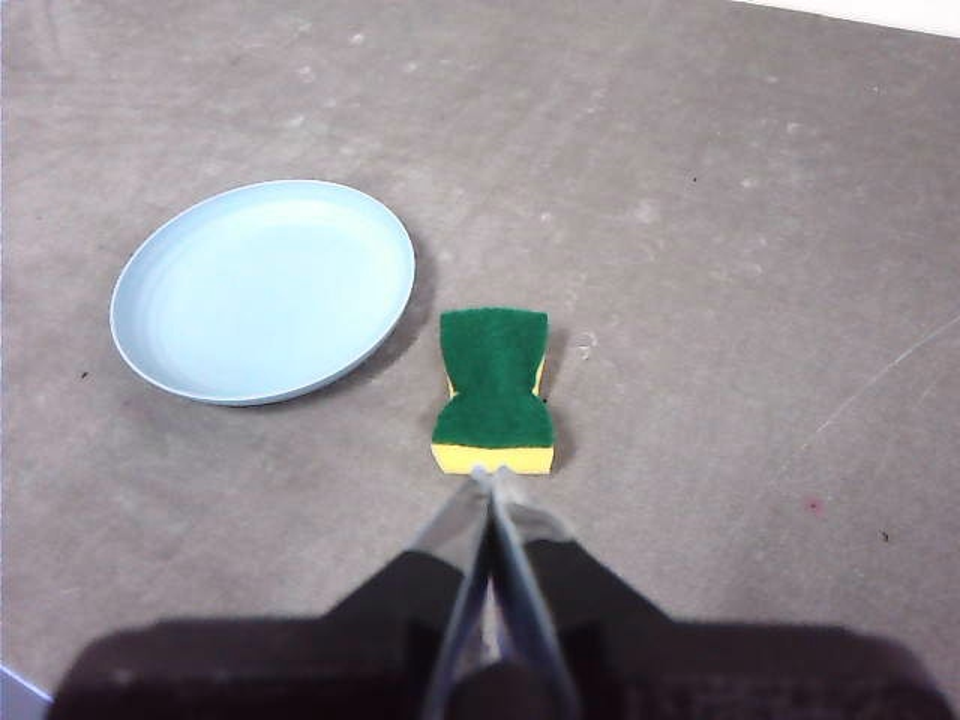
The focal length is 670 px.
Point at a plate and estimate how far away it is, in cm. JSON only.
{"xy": [264, 290], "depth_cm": 47.3}
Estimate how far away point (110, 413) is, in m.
0.423
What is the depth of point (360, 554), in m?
0.364
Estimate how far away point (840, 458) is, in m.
0.385
